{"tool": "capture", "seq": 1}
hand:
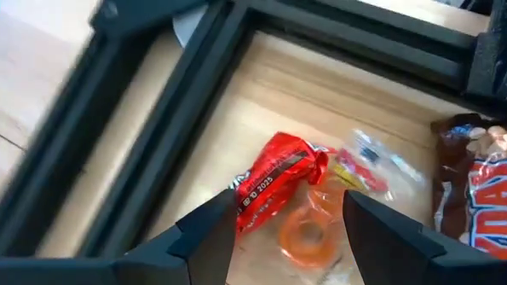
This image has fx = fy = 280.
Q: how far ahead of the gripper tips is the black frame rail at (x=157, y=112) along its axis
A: About 3.0 centimetres, forward only.
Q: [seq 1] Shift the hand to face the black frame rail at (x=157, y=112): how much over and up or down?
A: 6.2 centimetres to the left and 3.1 centimetres up to line up with the black frame rail at (x=157, y=112).
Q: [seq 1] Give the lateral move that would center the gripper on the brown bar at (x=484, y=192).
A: Looks like 6.9 centimetres to the right.
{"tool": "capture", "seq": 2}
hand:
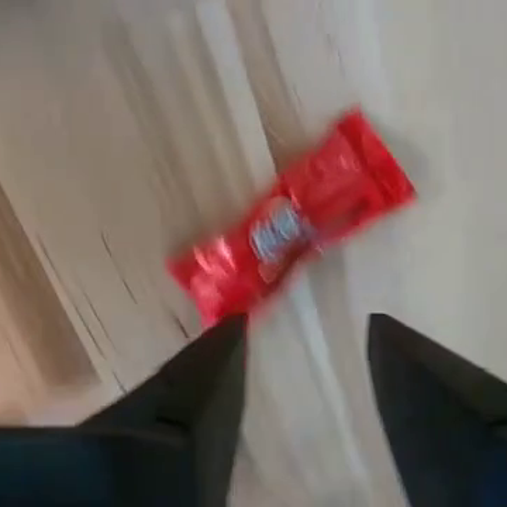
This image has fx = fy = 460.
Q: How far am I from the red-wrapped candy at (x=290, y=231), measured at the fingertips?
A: About 5.5 centimetres.
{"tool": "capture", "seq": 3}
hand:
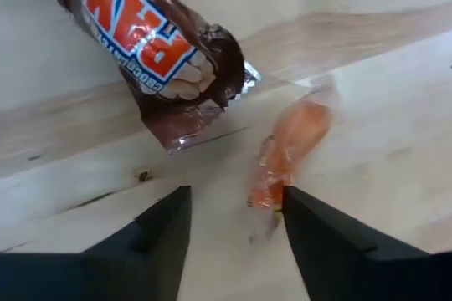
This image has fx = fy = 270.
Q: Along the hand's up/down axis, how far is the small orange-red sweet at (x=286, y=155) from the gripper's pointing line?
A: Jog 1.7 centimetres up.
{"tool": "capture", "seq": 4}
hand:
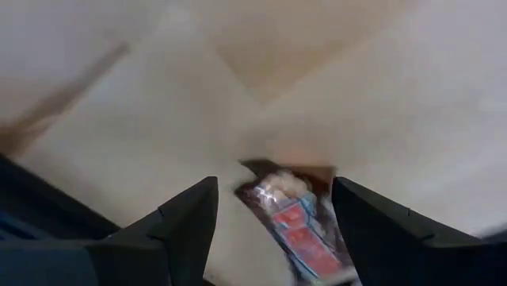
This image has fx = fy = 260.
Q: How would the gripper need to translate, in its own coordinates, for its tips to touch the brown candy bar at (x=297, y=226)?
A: 1.1 centimetres to the right, 2.8 centimetres down and 1.1 centimetres forward to get there.
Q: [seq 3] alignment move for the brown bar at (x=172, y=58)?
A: Go 2.1 centimetres to the left and 5.4 centimetres up.
